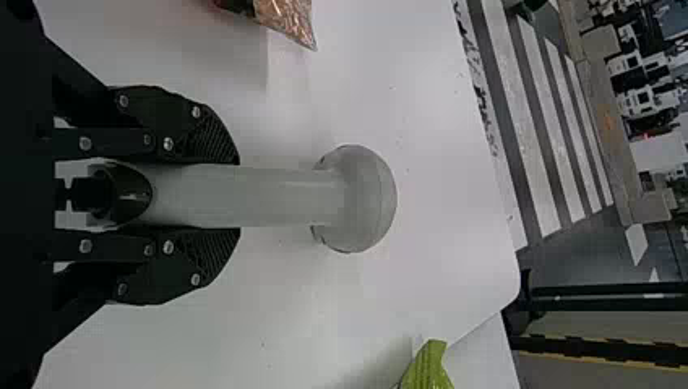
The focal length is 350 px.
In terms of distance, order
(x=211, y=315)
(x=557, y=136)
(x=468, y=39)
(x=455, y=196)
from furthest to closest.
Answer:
(x=557, y=136) > (x=468, y=39) > (x=455, y=196) > (x=211, y=315)

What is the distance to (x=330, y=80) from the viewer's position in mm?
313

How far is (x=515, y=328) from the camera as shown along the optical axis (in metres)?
2.035

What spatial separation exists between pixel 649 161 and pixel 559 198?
203.42 inches

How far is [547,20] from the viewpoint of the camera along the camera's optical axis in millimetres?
4740

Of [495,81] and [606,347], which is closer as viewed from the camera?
[606,347]

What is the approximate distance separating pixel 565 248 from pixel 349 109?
3.420 meters

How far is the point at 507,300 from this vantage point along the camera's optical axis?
46.2cm

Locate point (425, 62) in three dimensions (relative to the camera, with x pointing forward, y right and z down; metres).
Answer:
(0.444, 0.096, -0.165)

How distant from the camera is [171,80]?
0.215m

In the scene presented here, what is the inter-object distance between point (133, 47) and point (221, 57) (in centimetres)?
5.4

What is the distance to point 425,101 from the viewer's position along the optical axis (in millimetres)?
420

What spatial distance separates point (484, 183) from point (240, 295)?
1.220 feet

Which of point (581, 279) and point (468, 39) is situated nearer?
point (468, 39)

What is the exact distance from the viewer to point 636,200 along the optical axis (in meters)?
5.261

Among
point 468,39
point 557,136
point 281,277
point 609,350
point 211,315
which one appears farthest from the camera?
point 557,136

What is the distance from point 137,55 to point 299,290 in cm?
18.0

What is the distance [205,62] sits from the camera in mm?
234

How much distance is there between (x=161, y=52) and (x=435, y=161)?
0.292 m

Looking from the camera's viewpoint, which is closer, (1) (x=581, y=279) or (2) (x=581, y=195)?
(1) (x=581, y=279)

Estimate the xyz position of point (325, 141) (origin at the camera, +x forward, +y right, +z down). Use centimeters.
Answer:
(29.3, -2.0, -4.2)

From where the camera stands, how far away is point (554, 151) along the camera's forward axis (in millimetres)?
3533

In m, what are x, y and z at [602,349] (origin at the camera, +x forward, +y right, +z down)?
(1.132, 0.821, 0.508)
